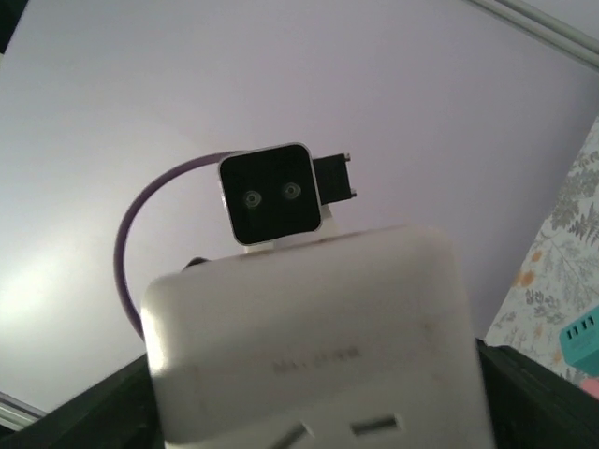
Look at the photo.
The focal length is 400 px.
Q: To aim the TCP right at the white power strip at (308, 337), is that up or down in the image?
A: Up.
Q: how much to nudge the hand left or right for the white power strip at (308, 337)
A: Left by 0.4 centimetres.
